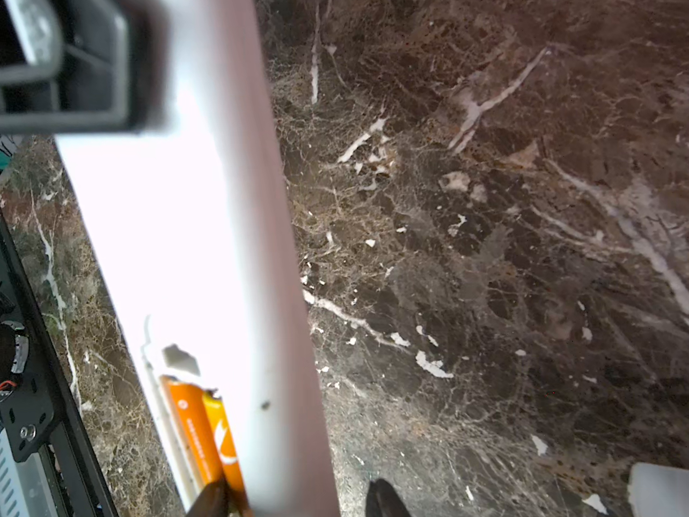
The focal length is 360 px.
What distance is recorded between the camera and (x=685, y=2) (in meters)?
0.22

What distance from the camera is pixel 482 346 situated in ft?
0.66

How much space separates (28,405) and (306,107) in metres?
0.36

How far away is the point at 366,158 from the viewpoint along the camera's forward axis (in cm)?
25.7

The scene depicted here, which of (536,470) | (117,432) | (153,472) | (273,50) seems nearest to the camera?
(536,470)

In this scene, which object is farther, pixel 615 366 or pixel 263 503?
pixel 615 366

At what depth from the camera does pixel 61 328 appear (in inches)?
12.73

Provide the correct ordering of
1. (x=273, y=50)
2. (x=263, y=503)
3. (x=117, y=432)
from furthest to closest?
(x=273, y=50), (x=117, y=432), (x=263, y=503)

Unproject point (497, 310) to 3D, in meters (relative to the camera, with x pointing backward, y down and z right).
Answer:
(-0.204, 0.027, 0.080)

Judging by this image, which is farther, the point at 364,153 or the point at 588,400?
the point at 364,153

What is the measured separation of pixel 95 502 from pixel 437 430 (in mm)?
281

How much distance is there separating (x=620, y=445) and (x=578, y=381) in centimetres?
2.9

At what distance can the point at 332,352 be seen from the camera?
22.7 centimetres

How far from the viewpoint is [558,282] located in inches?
7.86

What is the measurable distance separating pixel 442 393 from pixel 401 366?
0.082 feet

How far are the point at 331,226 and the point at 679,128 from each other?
0.18 meters

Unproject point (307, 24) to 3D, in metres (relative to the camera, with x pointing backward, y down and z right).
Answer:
(-0.310, -0.176, -0.033)

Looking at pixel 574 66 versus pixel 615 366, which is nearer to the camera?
pixel 615 366

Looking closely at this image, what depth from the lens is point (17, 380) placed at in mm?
306

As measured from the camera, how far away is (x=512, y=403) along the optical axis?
190mm

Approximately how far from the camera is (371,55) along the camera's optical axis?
279 mm

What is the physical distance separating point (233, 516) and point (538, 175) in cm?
21.4

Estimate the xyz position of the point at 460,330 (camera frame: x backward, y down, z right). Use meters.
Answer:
(-0.207, 0.038, 0.062)
